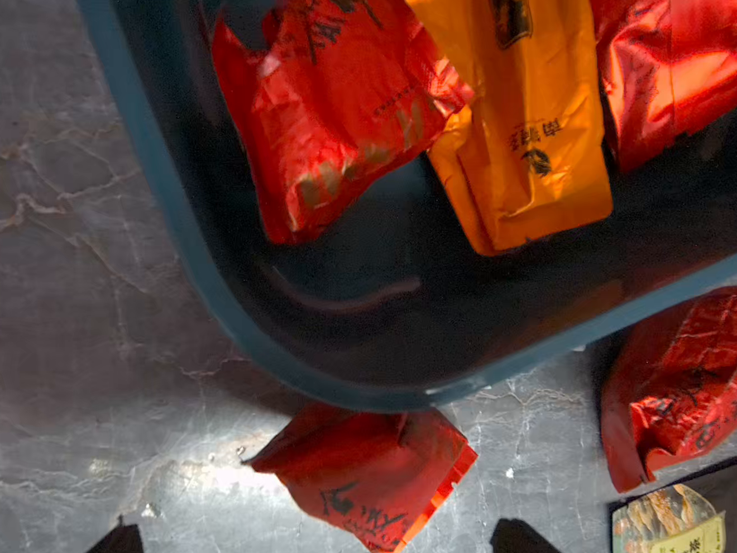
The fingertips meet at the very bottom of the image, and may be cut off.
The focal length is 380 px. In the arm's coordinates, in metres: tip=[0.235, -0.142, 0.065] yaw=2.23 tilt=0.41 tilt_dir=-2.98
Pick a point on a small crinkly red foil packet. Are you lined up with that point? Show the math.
Small crinkly red foil packet: at (366, 477)
Going straight down, the gripper lands at: (310, 509)
Gap right in the picture ~ 0.014 m
Gap up in the picture ~ 0.011 m
Picture right, in the arm's axes = (cos(yaw), sin(yaw)) = (cos(2.23), sin(2.23)) = (-0.612, 0.790)
Picture up, in the arm's axes = (-sin(yaw), cos(yaw)) = (-0.790, -0.612)
Move = gap right * picture right + gap up * picture up = 0.014 * (-0.612, 0.790) + 0.011 * (-0.790, -0.612) = (-0.017, 0.004) m
Goal = tip + move = (0.235, -0.142) + (-0.017, 0.004) = (0.218, -0.138) m
Distance to move = sqrt((-0.017)**2 + 0.004**2) = 0.017 m
Lined up (within 0.02 m)? 0.017 < 0.02, so yes
